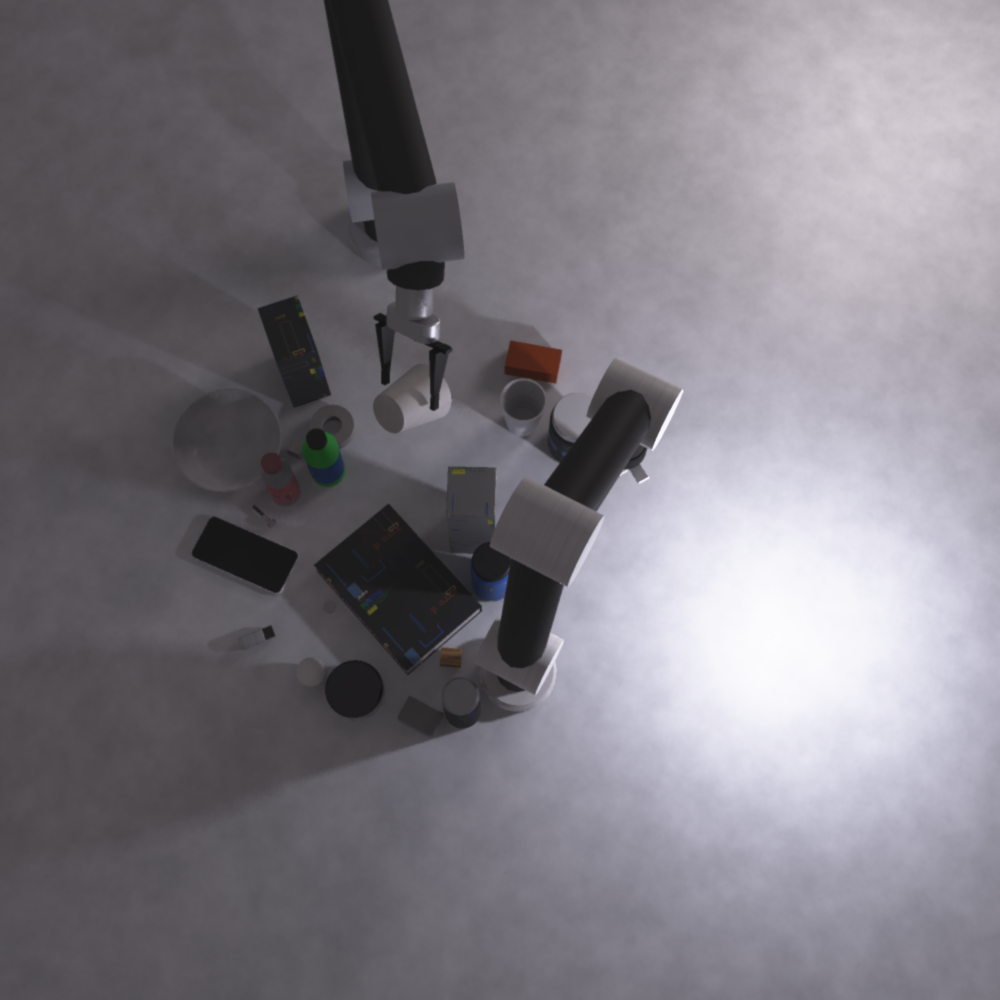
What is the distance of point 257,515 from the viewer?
1.981 m

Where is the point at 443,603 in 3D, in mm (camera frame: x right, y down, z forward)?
(-84, 154, 1903)

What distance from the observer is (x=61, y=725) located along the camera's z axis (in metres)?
1.878

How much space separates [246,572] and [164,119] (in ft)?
2.737

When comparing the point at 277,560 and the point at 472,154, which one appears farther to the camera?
the point at 472,154

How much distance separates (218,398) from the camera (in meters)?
2.003

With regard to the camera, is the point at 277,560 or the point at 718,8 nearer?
the point at 277,560

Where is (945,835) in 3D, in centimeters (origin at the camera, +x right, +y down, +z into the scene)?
(63.8, 48.1, 183.2)

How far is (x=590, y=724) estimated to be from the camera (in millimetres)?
1880

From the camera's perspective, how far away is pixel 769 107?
2.220 meters

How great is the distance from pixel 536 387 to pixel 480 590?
0.327m

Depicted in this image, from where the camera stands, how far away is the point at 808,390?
205.1cm

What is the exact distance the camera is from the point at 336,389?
204.9cm

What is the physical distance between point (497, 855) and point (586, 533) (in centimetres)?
69.8

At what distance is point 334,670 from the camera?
187.0 centimetres

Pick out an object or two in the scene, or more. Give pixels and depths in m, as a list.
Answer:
- book (398, 588): 1.910 m
- jar (489, 573): 1.825 m

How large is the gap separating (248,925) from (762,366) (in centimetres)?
115.5

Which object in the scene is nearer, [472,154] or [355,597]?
[355,597]
